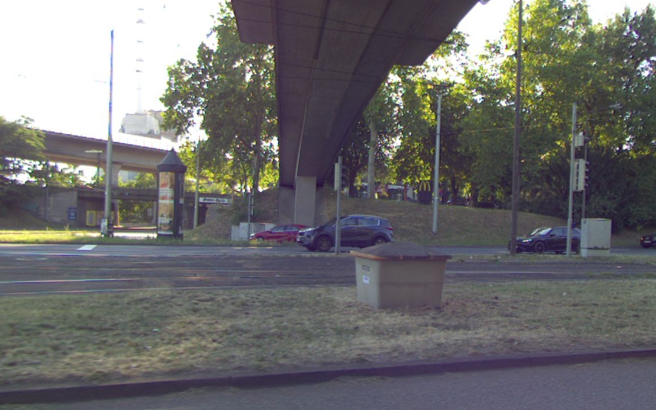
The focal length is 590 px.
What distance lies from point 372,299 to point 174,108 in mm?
46604

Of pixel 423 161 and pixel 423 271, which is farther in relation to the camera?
pixel 423 161

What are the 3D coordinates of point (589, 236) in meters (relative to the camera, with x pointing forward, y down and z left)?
(22.38, 1.15, -10.02)

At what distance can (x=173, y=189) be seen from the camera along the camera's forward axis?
33.8 metres

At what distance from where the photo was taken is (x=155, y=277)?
1035cm

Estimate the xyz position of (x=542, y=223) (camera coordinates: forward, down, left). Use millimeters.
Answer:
(47054, 1453, -17264)

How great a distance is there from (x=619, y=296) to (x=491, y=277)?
2407 mm

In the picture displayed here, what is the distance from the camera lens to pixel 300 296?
8662 mm

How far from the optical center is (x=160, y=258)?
14.0 metres

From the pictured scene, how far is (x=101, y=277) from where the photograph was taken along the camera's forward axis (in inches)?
396

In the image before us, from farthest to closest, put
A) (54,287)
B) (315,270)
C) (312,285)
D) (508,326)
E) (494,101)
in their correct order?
(494,101), (315,270), (312,285), (54,287), (508,326)

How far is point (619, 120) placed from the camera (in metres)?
52.8

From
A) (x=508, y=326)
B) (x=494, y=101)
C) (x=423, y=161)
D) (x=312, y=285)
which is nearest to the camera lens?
(x=508, y=326)

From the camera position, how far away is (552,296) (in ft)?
31.5

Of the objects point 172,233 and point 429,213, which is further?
point 429,213

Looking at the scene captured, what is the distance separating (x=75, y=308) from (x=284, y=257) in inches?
333

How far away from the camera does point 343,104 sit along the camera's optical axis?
27.6 meters

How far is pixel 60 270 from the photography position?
10.8 m

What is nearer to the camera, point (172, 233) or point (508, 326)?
point (508, 326)

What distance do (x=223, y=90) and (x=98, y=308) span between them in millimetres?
40993

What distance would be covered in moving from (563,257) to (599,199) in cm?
3280

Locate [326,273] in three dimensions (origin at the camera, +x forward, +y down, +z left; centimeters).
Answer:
(1185, 134, 4)

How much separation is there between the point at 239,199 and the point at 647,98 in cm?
3688
